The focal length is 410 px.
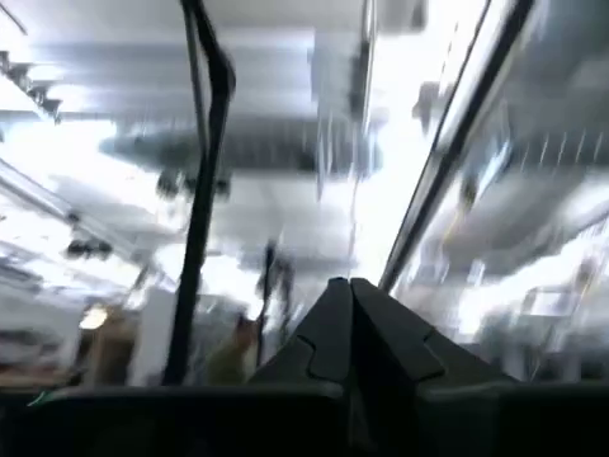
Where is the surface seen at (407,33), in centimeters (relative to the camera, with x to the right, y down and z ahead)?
(46.4, -87.2, 182.4)

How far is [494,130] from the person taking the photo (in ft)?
7.21

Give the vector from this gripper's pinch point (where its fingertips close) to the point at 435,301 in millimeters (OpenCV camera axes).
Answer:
(1308, 714, 3985)

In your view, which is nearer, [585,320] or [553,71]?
[553,71]

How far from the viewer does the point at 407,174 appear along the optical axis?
2712 mm

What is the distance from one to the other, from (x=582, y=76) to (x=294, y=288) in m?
2.94

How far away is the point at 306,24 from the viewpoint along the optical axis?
1856 mm

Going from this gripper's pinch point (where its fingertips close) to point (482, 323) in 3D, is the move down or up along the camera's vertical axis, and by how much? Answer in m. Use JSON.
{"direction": "down", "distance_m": 0.875}

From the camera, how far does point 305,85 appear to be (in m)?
2.18

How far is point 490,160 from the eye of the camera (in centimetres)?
240.6

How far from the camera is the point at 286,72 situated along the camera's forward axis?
2115 millimetres

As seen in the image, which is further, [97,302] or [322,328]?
[97,302]

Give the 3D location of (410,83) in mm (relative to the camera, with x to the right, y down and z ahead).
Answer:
(537, -734, 2064)

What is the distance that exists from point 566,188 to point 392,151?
43.49 inches

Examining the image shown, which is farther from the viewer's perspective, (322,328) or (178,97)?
(178,97)

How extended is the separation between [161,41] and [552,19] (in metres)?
1.77

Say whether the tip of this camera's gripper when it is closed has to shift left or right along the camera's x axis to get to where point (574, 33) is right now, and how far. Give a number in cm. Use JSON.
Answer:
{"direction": "right", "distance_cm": 110.5}

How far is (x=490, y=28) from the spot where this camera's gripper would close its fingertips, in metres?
1.96

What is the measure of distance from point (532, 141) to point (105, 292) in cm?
422.6

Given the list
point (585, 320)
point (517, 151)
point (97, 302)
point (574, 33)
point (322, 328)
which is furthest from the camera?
point (97, 302)

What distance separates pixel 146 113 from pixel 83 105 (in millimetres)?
388

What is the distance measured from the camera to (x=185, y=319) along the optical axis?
782mm

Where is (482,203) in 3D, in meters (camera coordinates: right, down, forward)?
(1.213, -0.168, 2.758)

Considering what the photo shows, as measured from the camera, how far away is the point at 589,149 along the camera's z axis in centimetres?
219.1

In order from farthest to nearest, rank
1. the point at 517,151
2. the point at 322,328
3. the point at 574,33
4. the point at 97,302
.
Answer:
the point at 97,302 > the point at 517,151 > the point at 574,33 > the point at 322,328

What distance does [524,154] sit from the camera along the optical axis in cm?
230.8

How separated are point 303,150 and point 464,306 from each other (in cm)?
242.1
